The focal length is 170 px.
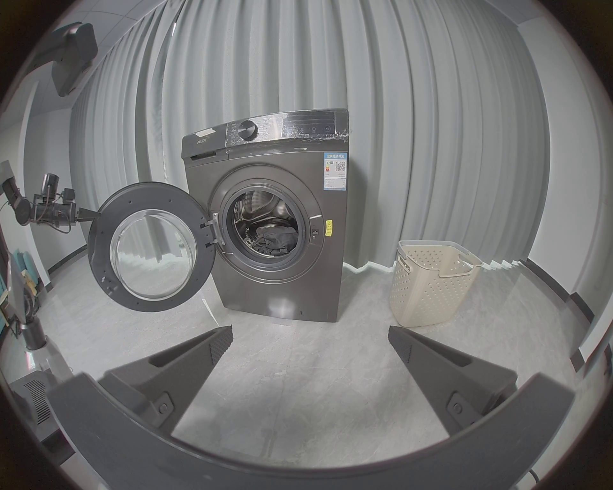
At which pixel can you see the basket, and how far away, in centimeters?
[430, 282], 54.4 centimeters

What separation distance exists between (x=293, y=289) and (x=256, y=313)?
283mm

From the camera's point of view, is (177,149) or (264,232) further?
(177,149)

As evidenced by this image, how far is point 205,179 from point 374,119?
0.911 metres

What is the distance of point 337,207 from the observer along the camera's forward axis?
1.634 ft

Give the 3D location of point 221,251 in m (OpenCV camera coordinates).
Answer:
(-0.357, 0.029, 0.647)

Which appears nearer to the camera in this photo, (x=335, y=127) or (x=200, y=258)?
(x=335, y=127)

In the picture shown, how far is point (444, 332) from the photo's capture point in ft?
1.970

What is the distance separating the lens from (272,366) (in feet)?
1.797

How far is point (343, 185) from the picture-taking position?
0.468 m

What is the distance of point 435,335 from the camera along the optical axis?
0.598 metres

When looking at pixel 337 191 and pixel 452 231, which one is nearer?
pixel 337 191

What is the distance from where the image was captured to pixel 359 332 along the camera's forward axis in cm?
68.6

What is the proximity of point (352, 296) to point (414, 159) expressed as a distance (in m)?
0.919

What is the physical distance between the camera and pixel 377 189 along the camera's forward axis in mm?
974

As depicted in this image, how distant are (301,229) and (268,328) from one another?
510mm

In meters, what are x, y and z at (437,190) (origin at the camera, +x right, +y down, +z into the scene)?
(0.861, -0.356, 0.885)

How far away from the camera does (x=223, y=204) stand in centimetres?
55.6
